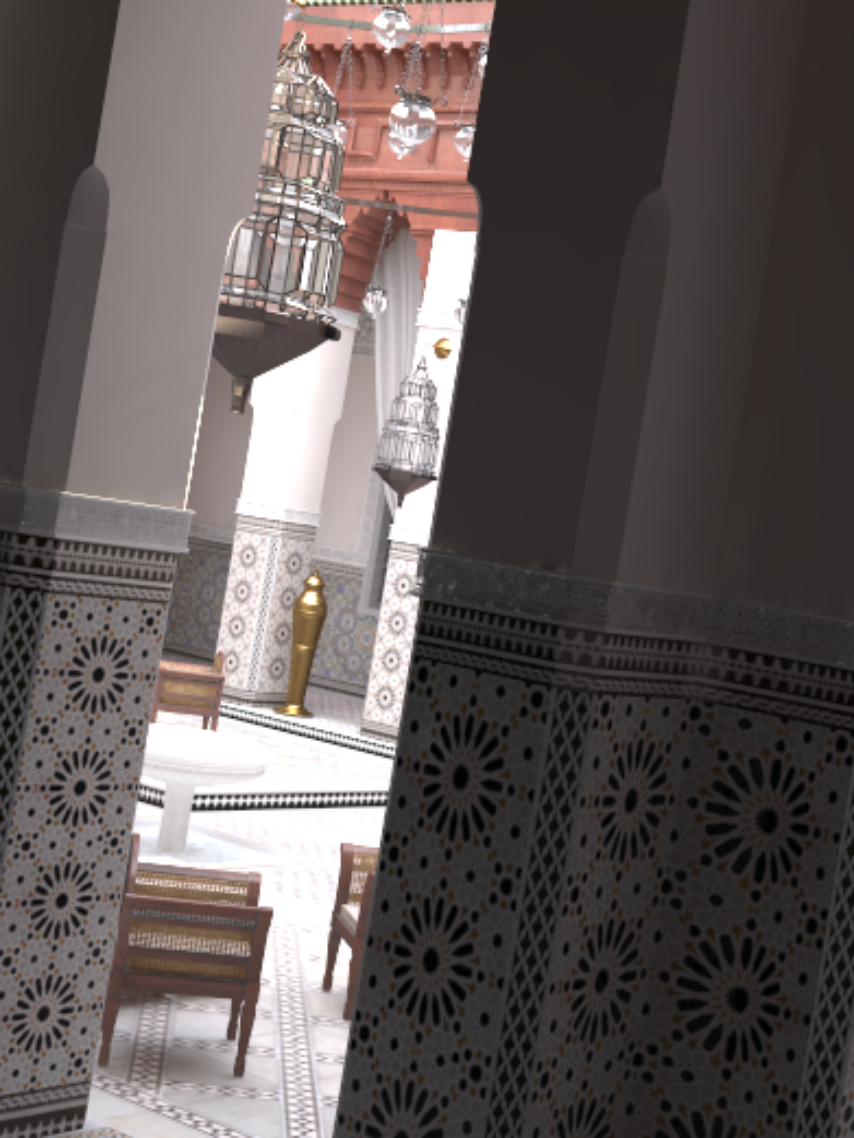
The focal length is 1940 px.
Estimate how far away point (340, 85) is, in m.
5.338
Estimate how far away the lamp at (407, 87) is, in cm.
531.2
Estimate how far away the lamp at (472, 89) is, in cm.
517.4
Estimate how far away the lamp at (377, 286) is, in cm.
614.9
